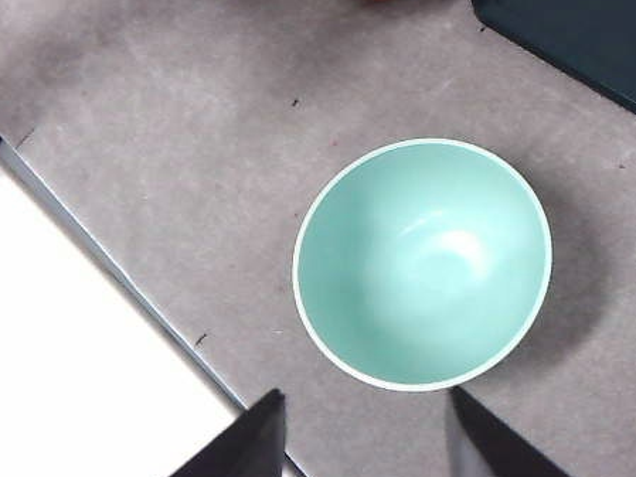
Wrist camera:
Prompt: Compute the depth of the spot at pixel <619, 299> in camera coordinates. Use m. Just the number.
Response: 0.300

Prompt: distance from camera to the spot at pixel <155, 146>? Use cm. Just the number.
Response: 43.6

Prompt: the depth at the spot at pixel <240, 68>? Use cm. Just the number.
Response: 43.3

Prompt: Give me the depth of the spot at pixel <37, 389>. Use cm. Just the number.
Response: 40.0

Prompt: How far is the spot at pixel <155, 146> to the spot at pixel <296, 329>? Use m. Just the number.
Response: 0.167

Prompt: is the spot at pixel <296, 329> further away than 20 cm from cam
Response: Yes.

